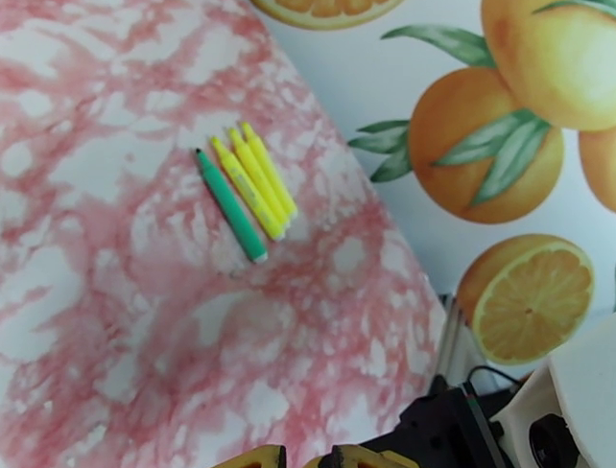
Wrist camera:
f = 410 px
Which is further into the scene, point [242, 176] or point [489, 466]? point [242, 176]
